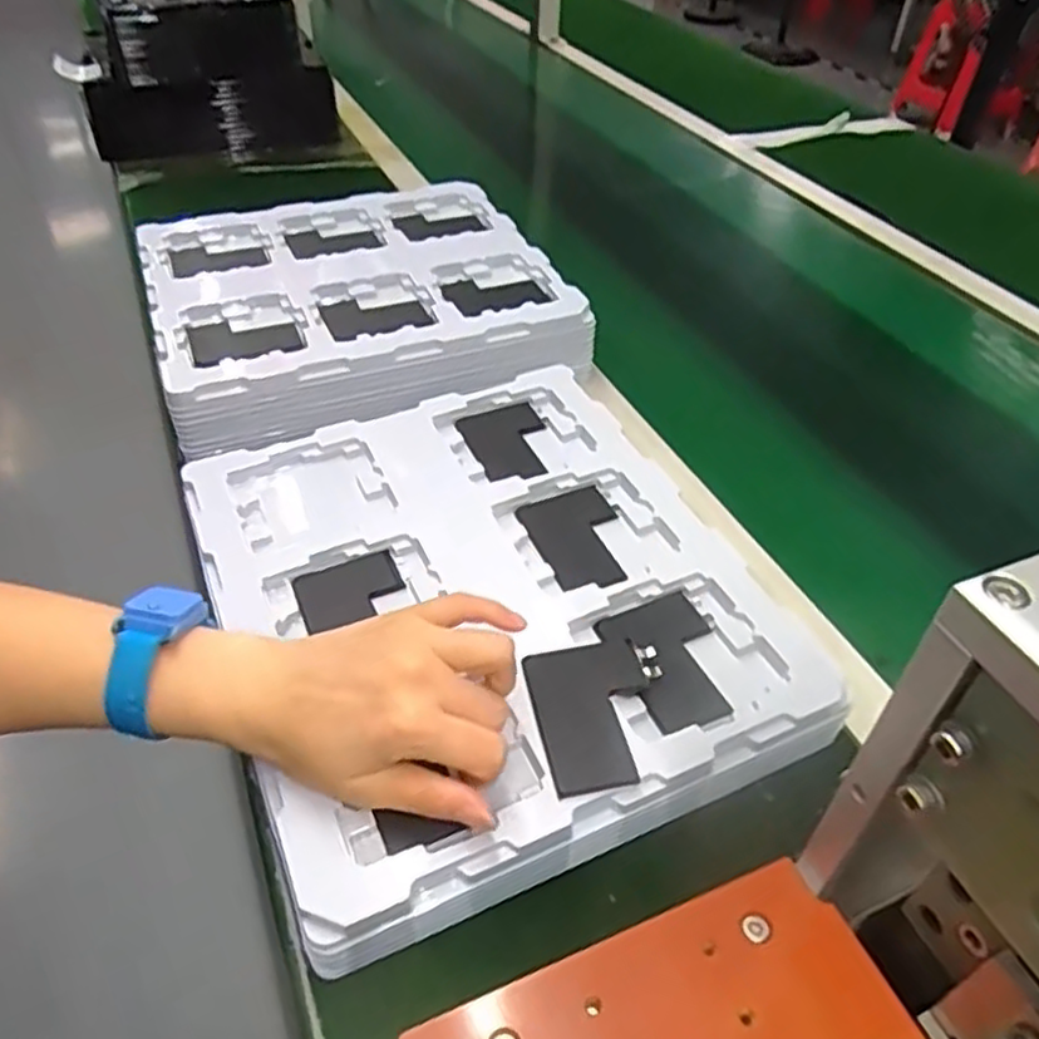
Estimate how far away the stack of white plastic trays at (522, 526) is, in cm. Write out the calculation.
Edge pixels: (267, 810), (828, 655)
Real size ≈ 33.6 cm
Size in the image = √((828 - 267)² + (810 - 655)²) = 582 px
Focal length ≈ 820 px
Distance = focal length × real size / size in the image = 820 × 33.6 / 582 = 47.3 cm
